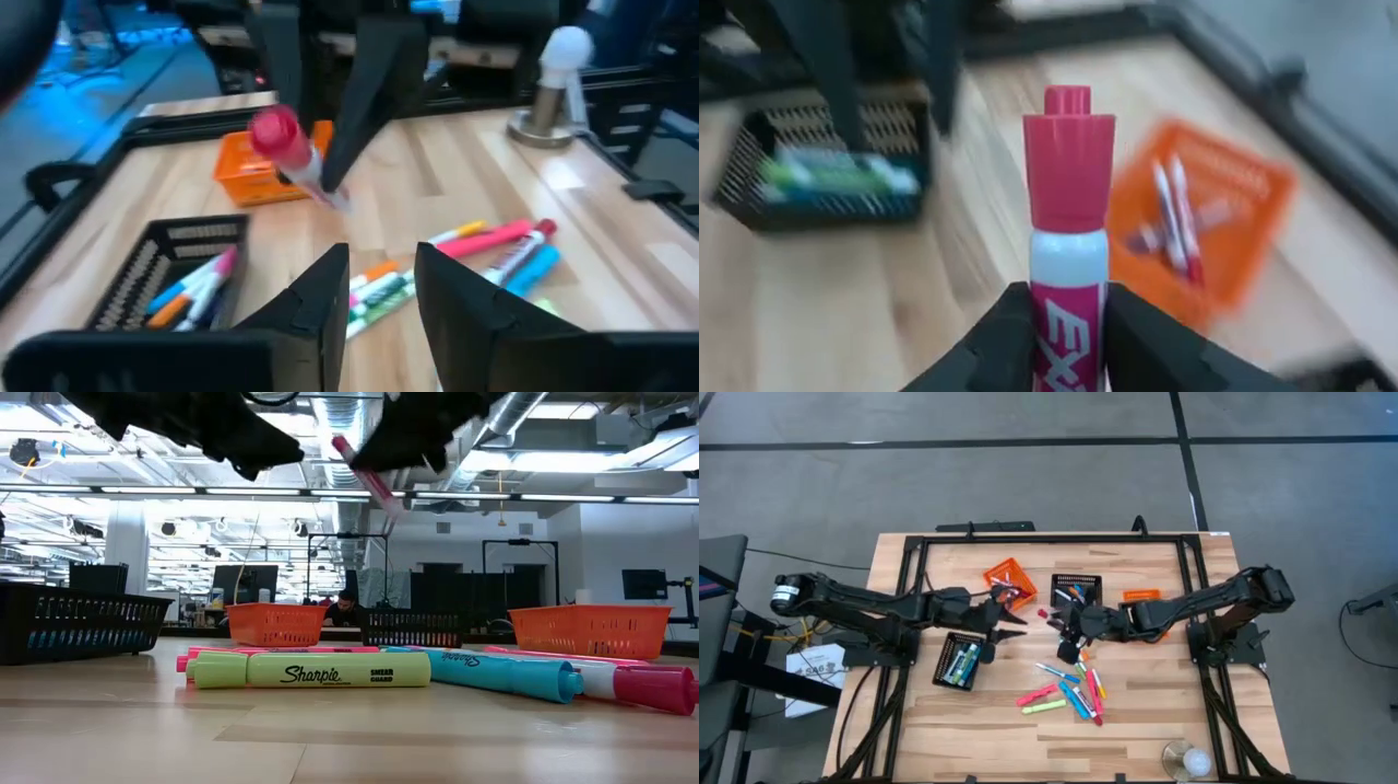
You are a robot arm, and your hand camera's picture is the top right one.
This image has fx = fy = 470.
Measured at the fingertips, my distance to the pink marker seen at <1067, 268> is 0.8 in.
